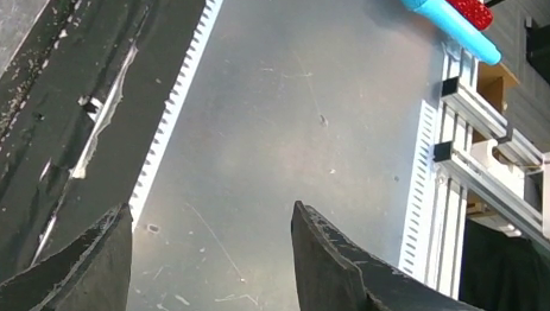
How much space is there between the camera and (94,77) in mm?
432

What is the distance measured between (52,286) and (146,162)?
1.222 feet

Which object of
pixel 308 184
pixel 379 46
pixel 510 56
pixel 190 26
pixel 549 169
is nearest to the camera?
pixel 190 26

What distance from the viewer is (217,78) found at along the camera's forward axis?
0.520 metres

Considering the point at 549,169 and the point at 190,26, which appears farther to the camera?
the point at 549,169

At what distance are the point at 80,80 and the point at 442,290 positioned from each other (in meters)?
0.526

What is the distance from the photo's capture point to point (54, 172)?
39.2 cm

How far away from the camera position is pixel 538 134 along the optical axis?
112.40 inches

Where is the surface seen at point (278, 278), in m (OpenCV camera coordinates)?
(0.002, 0.122, 0.517)

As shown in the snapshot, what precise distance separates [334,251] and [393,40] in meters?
0.674

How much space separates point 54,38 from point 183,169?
6.33 inches

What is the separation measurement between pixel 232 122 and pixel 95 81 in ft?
0.477

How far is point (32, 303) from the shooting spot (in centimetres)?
7.6

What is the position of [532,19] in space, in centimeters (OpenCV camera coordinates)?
(148.8, -79.4, 314.7)

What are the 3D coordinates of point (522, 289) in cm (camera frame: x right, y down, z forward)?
(43.9, 23.9, 97.1)

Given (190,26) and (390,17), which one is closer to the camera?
(190,26)

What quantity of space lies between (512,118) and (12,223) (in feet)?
8.874

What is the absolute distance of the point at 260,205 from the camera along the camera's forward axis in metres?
0.523

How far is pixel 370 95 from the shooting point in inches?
26.67

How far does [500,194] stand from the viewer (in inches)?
31.31

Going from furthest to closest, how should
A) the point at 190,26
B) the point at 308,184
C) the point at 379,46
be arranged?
the point at 379,46
the point at 308,184
the point at 190,26

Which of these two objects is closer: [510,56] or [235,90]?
[235,90]

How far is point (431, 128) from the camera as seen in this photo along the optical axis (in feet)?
2.478
